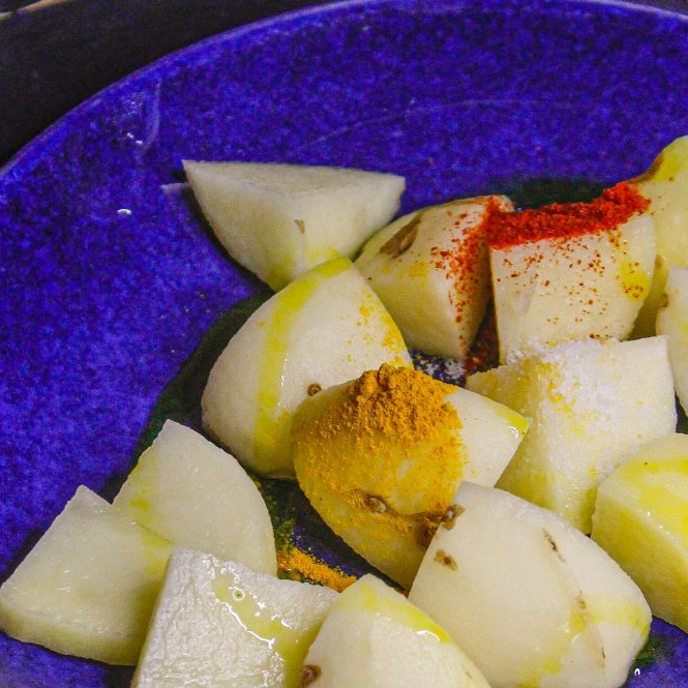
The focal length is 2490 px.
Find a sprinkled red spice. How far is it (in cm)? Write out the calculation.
Pixel: (565, 217)
Opposite edges: (487, 234), (647, 201)
Span in pixels = sqrt((647 - 487)^2 + (234 - 201)^2) = 163 px
Actual span ≈ 3.6 cm
Depth = focal length * actual span / span in pixels = 2490 * 3.6 / 163 = 55.0 cm
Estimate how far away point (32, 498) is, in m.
0.526
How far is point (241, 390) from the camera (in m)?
0.528
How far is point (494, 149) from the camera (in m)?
0.591
